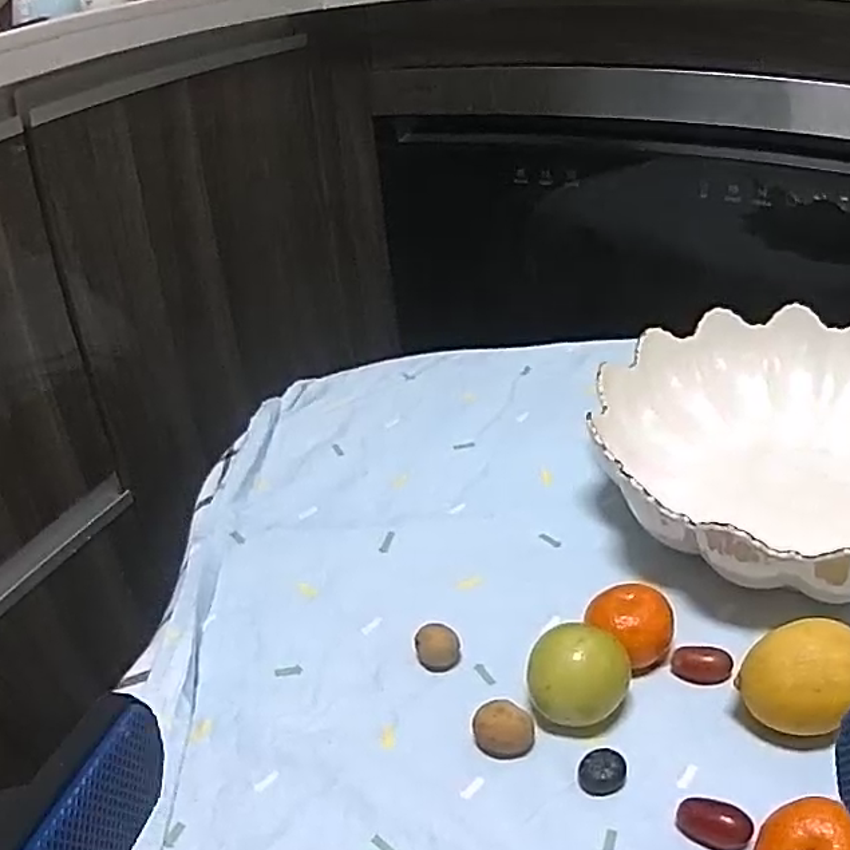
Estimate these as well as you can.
1. Which way would you flick the lemon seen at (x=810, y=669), right or left from the camera's view, to shrink its gap to the green fruit seen at (x=578, y=664)?
(a) left (b) right
a
2. To slide the green fruit seen at (x=578, y=664) until it touches the lemon, which way, left or right, must the green fruit seen at (x=578, y=664) be pushed as seen in the image?
(a) right (b) left
a
